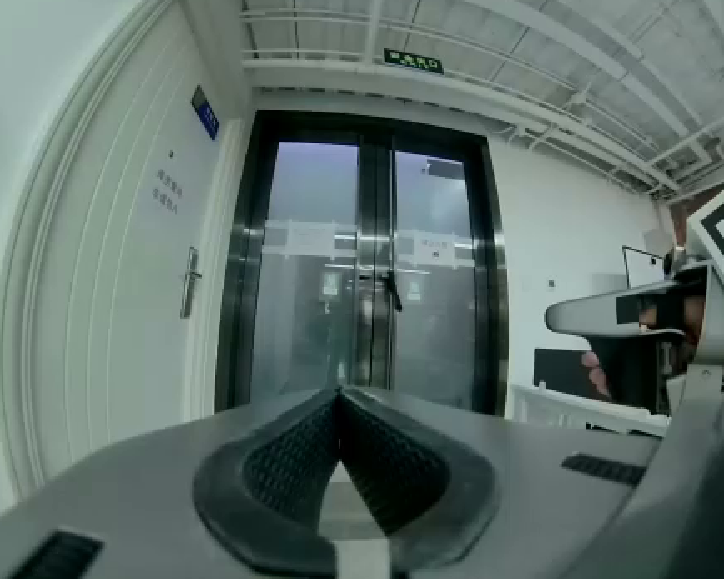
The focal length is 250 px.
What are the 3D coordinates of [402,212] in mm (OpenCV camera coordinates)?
(294, -535, 1716)

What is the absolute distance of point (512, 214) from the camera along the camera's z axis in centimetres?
173.9

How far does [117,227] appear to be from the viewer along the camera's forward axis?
21.14 inches

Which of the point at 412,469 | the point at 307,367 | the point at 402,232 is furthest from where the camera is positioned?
the point at 402,232

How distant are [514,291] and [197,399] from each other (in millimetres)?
2048

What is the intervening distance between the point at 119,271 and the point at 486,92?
2187 mm

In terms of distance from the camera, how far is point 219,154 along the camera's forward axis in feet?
3.723

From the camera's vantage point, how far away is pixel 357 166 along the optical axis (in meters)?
1.704

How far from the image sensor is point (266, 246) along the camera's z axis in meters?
1.556

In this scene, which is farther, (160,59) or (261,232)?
(261,232)

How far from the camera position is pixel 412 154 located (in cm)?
179.4

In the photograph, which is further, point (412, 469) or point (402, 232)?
point (402, 232)

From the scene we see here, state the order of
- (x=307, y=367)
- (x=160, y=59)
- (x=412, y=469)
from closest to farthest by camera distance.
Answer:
1. (x=412, y=469)
2. (x=160, y=59)
3. (x=307, y=367)

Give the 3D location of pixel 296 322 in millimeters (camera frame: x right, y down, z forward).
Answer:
(-412, 215, 1545)

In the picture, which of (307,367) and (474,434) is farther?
(307,367)

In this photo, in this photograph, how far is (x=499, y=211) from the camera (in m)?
1.727

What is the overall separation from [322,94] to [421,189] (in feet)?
3.558

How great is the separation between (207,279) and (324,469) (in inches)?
51.20

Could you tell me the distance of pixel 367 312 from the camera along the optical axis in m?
1.592

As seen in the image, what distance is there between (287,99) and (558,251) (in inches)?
96.14

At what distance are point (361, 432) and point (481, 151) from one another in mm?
2331

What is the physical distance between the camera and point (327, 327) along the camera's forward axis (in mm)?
1568

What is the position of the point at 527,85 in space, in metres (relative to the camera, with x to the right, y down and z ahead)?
(1.308, -1.484, 1.396)
